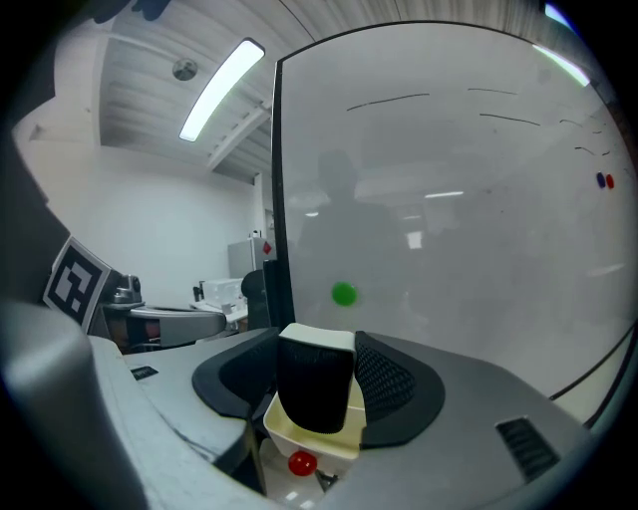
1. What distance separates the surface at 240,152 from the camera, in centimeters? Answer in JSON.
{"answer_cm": 212.3}
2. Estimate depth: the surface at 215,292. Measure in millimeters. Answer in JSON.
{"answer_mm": 1322}
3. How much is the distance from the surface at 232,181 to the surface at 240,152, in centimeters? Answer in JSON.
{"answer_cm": 56.2}
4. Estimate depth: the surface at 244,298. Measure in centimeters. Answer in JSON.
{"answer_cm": 131.7}
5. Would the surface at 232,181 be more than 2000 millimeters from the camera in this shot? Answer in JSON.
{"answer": true}
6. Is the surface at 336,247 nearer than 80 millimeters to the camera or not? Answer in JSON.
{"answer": false}
